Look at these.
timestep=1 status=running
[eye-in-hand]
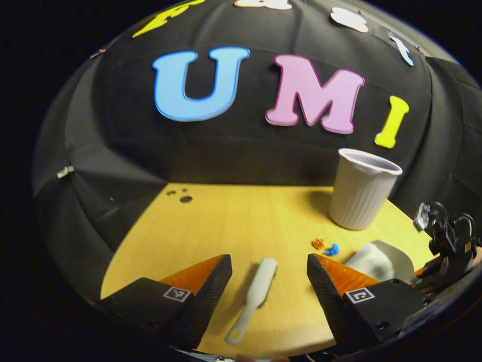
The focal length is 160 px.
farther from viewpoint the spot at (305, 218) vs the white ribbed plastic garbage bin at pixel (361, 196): The spot at (305, 218).
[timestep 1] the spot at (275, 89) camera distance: 0.397 metres.
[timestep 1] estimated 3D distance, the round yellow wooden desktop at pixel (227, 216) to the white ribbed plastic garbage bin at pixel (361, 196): 0.419 metres.
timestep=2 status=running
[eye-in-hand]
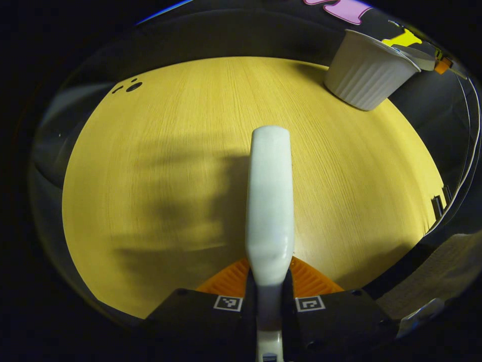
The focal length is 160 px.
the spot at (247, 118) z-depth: 0.197 metres.
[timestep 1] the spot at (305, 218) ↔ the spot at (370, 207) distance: 0.226 metres.
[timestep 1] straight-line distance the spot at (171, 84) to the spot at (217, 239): 0.539 metres.
